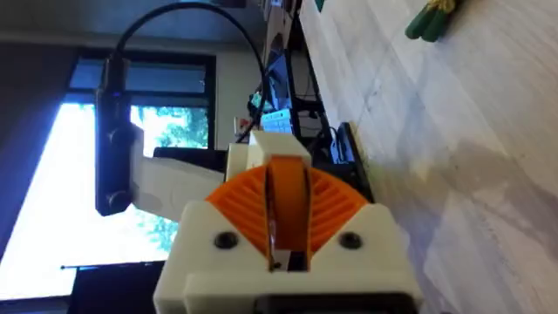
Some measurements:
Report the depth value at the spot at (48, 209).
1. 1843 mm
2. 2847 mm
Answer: 2
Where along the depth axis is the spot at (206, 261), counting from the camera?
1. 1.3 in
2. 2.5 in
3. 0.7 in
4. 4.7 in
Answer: 4
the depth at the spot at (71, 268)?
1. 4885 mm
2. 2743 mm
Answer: 2
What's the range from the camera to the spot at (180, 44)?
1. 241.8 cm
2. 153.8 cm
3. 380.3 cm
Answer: 3
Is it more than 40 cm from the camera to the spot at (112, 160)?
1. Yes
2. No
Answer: 2
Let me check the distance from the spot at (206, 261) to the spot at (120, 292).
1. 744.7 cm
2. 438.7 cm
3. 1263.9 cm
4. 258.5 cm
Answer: 4
